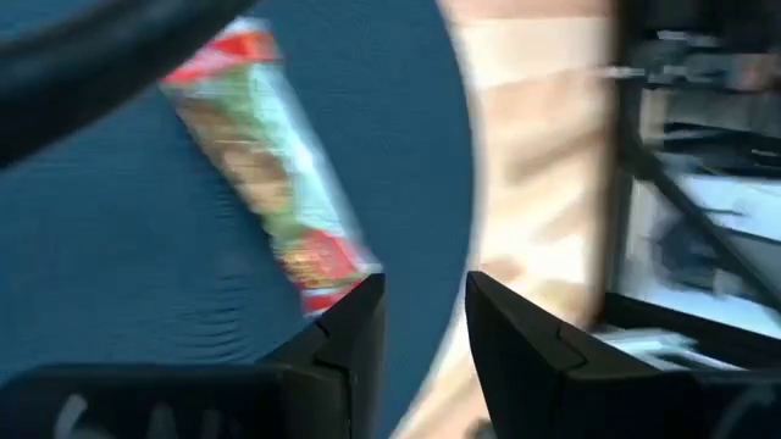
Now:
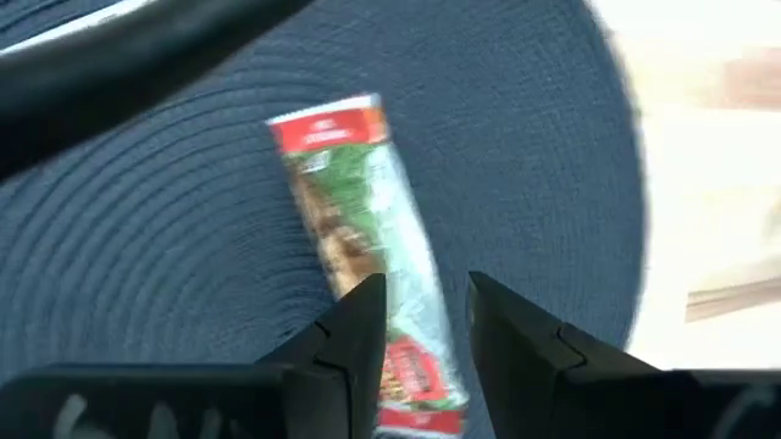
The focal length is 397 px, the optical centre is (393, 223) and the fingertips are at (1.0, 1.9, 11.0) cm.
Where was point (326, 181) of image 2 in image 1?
[216, 103]
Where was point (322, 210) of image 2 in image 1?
[217, 129]
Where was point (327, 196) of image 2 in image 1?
[220, 117]
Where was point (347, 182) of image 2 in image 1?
[238, 103]
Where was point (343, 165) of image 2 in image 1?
[231, 87]
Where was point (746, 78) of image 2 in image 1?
out of view
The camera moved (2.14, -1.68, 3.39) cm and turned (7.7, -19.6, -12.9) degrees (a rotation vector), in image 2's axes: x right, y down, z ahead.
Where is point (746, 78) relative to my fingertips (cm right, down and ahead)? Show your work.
Match in image 1: out of view, so can't triangulate
Depth by eye ≈ 22.6 cm
Right of the camera ≈ 20.4 cm
Down from the camera ≈ -8.4 cm
Offset = (right, down, depth) - fingertips = (20.4, -8.4, 22.6) - (1.0, 1.9, 11.0) = (19.4, -10.3, 11.6) cm
If I closed now, would that point be between the fingertips? no
